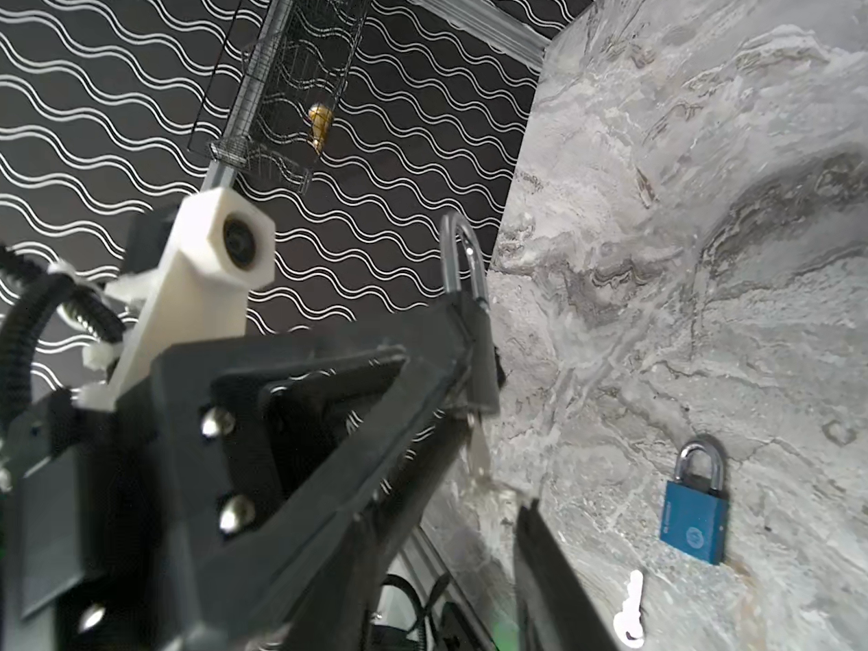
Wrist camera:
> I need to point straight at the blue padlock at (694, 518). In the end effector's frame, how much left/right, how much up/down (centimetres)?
15.1 cm right, 15.8 cm down
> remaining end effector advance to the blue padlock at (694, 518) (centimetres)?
about 12.1 cm
